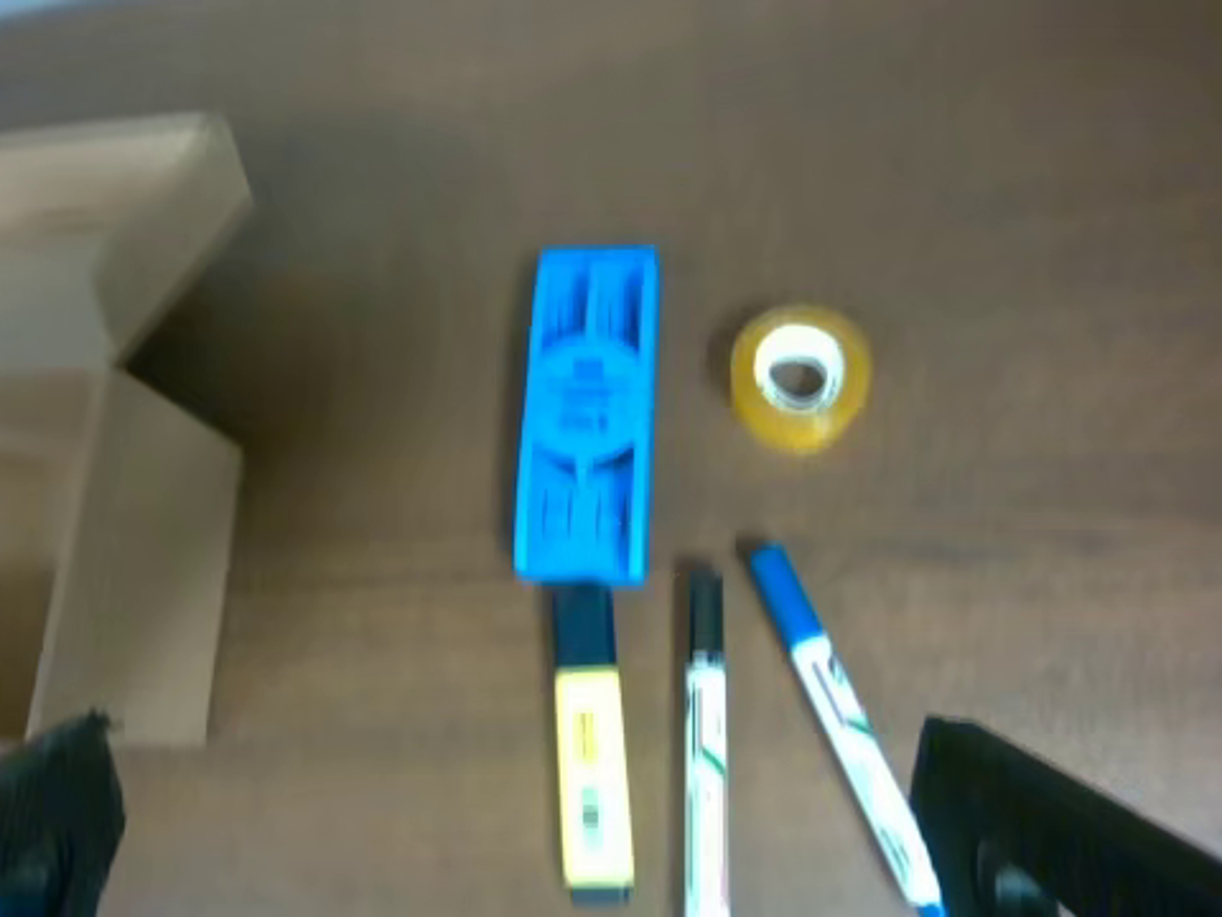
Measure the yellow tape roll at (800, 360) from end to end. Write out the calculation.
Actual size: about 6.0 cm
Edges: (800, 306), (800, 452)
Size in the image = 452 - 306 = 146 px
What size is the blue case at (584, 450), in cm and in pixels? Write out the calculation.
Actual size: about 14.5 cm
Edges: (579, 578), (594, 247)
Size in the image = sqrt((594 - 579)^2 + (578 - 247)^2) = 331 px
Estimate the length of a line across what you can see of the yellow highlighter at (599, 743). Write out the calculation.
Actual size: about 2.4 cm
Edges: (559, 747), (623, 742)
Size in the image = sqrt((623 - 559)^2 + (747 - 742)^2) = 64 px
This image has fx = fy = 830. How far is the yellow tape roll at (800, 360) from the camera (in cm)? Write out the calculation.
Distance from the camera = focal length * actual size / size in the image = 830 * 6.0 / 146 = 34.1 cm
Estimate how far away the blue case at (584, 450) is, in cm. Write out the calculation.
Distance from the camera = focal length * actual size / size in the image = 830 * 14.5 / 331 = 36.4 cm
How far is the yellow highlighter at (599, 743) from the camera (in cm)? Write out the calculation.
Distance from the camera = focal length * actual size / size in the image = 830 * 2.4 / 64 = 31.1 cm
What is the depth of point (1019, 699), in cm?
30.3
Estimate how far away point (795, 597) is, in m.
0.315
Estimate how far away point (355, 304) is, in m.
0.405
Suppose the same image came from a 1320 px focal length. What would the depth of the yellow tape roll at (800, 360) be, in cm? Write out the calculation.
Distance from the camera = focal length * actual size / size in the image = 1320 * 6.0 / 146 = 54.2 cm
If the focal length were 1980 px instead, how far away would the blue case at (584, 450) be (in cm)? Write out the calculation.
Distance from the camera = focal length * actual size / size in the image = 1980 * 14.5 / 331 = 86.7 cm
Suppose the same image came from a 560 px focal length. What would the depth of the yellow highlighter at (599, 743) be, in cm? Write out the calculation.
Distance from the camera = focal length * actual size / size in the image = 560 * 2.4 / 64 = 21.0 cm
